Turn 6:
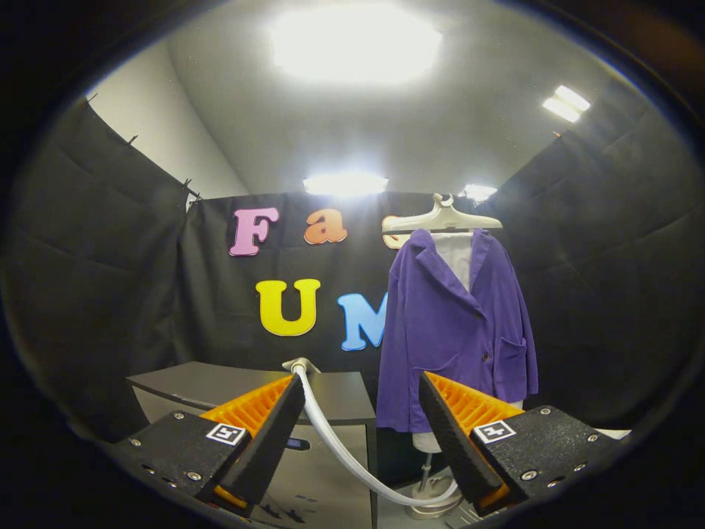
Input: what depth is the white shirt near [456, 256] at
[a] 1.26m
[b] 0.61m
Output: [b] 0.61m
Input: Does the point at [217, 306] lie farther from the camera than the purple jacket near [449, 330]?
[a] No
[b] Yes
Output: [b] Yes
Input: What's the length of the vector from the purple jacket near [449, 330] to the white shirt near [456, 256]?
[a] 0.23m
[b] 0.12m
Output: [a] 0.23m
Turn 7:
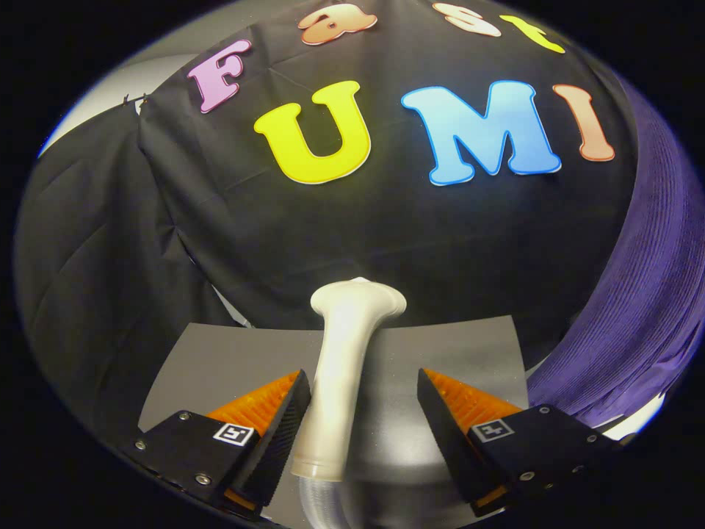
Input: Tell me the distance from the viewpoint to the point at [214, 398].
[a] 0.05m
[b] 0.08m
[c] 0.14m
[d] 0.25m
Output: [d] 0.25m
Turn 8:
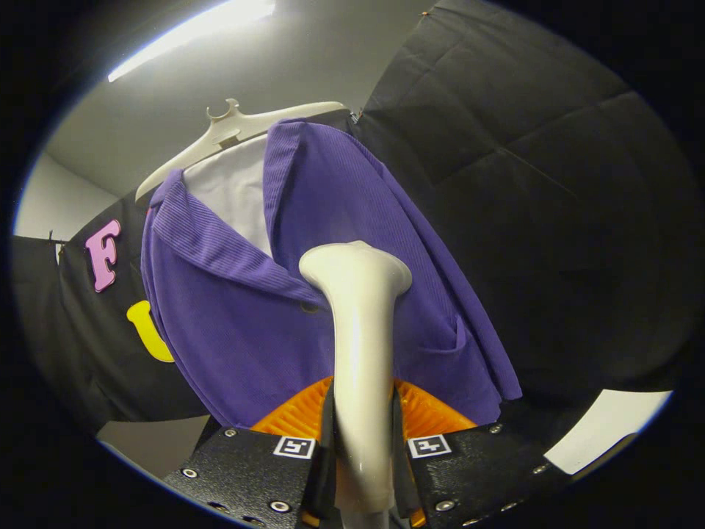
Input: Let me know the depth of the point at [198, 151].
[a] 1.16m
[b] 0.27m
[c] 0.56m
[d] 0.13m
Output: [b] 0.27m
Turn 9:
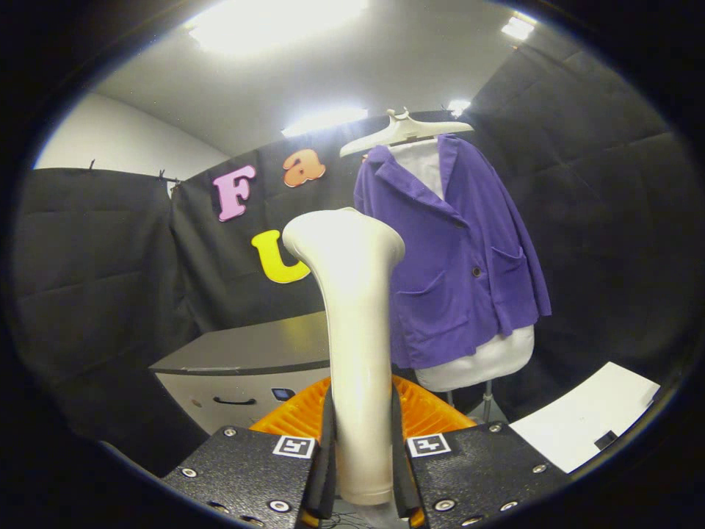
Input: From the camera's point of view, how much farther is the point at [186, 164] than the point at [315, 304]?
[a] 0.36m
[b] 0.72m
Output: [b] 0.72m
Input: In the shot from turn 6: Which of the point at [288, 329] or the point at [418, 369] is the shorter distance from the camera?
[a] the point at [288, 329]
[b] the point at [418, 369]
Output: [b] the point at [418, 369]
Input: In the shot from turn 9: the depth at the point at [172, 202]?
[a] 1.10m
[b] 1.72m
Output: [a] 1.10m
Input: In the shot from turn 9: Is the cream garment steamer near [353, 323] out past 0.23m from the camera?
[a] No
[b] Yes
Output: [a] No
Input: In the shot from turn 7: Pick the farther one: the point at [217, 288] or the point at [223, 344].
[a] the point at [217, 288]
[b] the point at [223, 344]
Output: [a] the point at [217, 288]
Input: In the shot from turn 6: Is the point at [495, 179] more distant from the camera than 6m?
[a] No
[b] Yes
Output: [a] No
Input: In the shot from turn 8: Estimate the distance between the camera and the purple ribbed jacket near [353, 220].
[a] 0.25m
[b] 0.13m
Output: [a] 0.25m
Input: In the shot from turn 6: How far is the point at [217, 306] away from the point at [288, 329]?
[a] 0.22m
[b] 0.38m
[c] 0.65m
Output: [b] 0.38m
